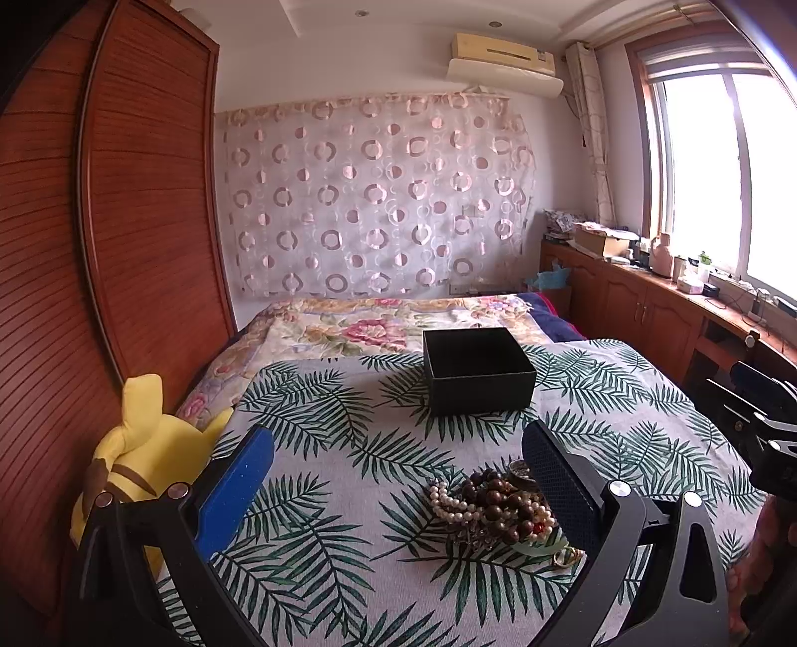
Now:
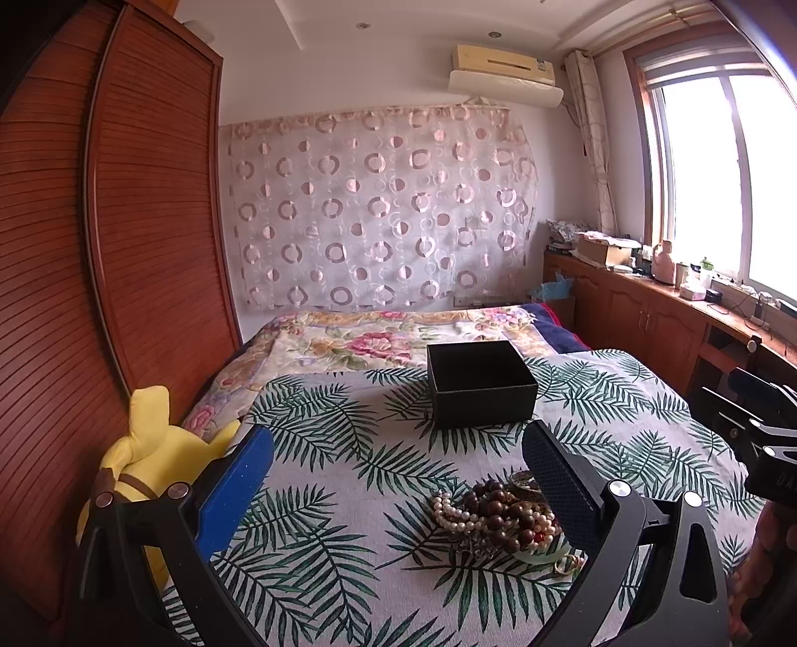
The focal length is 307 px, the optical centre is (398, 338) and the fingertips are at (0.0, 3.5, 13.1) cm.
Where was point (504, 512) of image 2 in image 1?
[503, 502]
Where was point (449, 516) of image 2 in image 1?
[446, 506]
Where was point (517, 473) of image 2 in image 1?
[515, 462]
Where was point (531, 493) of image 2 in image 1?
[530, 483]
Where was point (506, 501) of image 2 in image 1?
[504, 490]
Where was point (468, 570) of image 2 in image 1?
[466, 562]
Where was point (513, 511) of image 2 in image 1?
[511, 501]
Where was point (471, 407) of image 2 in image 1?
[469, 393]
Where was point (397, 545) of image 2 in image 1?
[392, 536]
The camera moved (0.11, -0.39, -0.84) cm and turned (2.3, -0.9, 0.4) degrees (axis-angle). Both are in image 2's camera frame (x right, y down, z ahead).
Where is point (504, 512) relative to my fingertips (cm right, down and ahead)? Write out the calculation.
Same point in image 1: (503, 502)
Lens distortion: too large to triangulate
Estimated depth: about 21.7 cm
Right of the camera: about 9.0 cm
Down from the camera: about 14.6 cm
Offset = (right, down, depth) - fingertips = (9.0, 14.6, 21.7) - (0.0, 3.5, 13.1) = (9.0, 11.1, 8.6) cm
If I closed now, would that point be between the fingertips? no
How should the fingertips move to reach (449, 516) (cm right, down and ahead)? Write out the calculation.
Same point in image 1: (446, 506)
Lens distortion: too large to triangulate
Estimated depth: about 23.9 cm
Right of the camera: about 4.6 cm
Down from the camera: about 15.9 cm
Offset = (right, down, depth) - fingertips = (4.6, 15.9, 23.9) - (0.0, 3.5, 13.1) = (4.6, 12.4, 10.8) cm
If I closed now, would that point be between the fingertips? no
